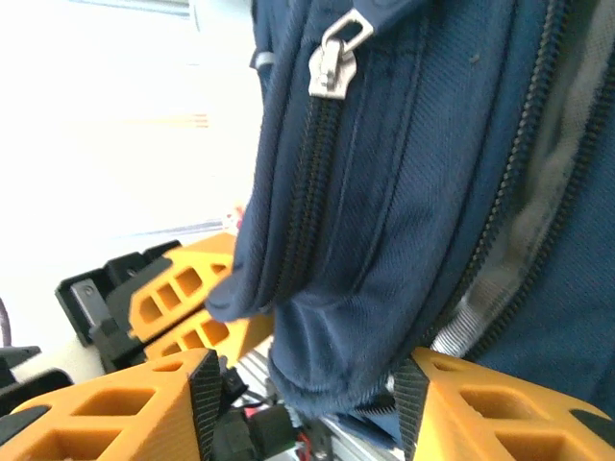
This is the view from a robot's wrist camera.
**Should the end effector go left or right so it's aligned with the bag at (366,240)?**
Right

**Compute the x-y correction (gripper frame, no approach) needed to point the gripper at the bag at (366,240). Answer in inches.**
0.5 inches right, 1.1 inches up

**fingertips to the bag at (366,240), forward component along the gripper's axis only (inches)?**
About 0.4 inches

